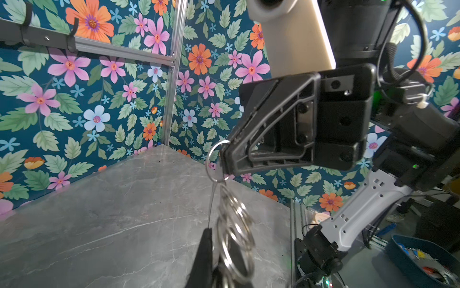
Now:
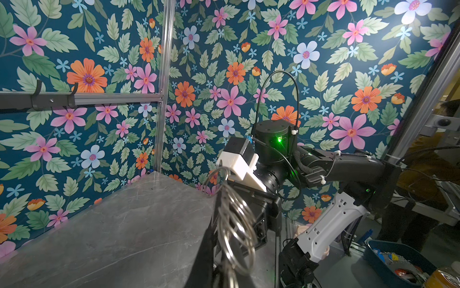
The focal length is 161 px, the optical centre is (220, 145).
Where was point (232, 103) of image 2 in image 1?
[253, 71]
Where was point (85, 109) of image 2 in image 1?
[89, 61]
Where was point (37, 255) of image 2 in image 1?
[35, 217]
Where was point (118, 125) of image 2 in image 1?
[125, 87]
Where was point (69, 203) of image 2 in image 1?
[72, 166]
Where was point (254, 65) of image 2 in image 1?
hidden
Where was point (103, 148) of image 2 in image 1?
[108, 110]
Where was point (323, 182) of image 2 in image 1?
moved
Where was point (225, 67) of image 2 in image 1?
[249, 27]
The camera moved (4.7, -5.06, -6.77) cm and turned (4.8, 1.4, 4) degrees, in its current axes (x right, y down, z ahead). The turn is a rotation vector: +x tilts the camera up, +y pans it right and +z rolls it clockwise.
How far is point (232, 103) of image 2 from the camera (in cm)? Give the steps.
In image 1: (253, 71)
Lens distortion: small, but non-square pixels can throw off triangulation
Depth by eye ≈ 75.4 cm
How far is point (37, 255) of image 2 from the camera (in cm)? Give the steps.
In image 1: (35, 217)
Lens distortion: small, but non-square pixels can throw off triangulation
Depth by eye ≈ 44.6 cm
